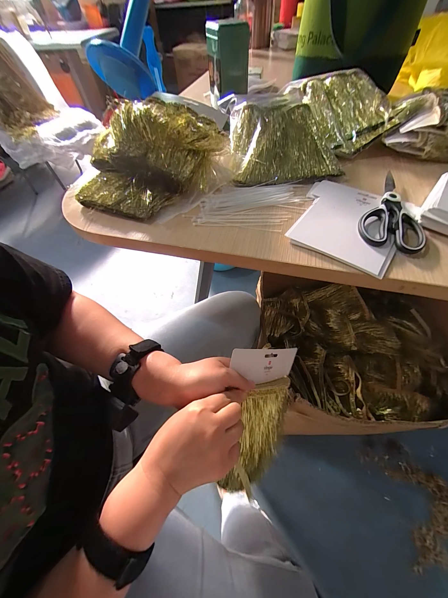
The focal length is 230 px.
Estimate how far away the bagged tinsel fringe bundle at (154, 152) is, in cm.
41.0
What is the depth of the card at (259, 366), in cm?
36.7
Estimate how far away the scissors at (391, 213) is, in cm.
36.1
